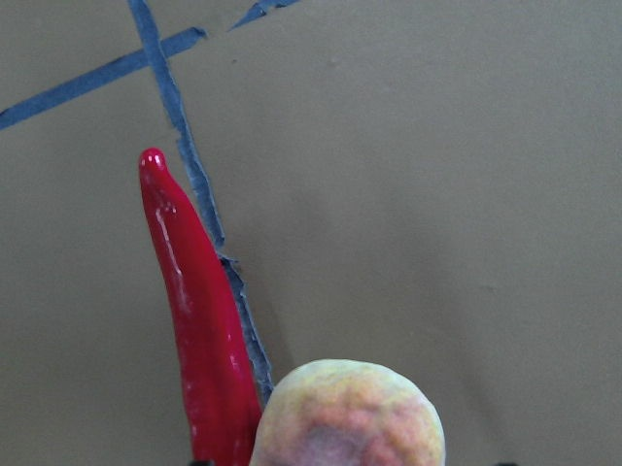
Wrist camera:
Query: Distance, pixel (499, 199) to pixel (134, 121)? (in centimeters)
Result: 18.0
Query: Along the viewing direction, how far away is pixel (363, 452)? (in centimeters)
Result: 13.8
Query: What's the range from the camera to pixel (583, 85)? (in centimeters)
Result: 20.3
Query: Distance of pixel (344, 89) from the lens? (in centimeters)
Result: 21.5
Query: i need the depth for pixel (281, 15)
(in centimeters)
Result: 22.2
